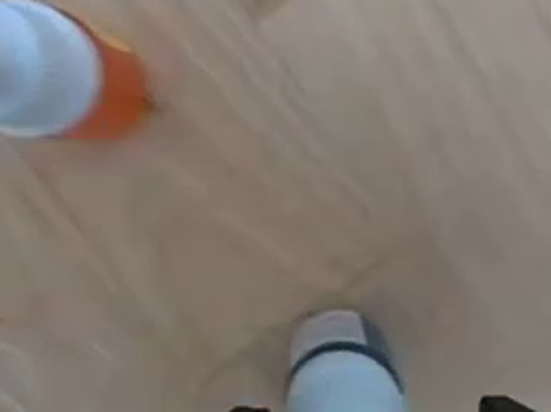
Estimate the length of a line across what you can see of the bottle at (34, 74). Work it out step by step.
Real span ≈ 1.7 cm
Endpoints: (6, 134), (63, 14)
Span in pixels = sqrt((63 - 6)^2 + (134 - 14)^2) = 133 px
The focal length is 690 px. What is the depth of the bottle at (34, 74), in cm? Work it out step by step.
Distance from the camera = focal length * real span / span in pixels = 690 * 1.7 / 133 = 8.8 cm
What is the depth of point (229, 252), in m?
0.13
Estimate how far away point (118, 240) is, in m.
0.13
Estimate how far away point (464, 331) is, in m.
0.13
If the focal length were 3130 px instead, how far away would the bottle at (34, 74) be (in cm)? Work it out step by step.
Distance from the camera = focal length * real span / span in pixels = 3130 * 1.7 / 133 = 40.0 cm
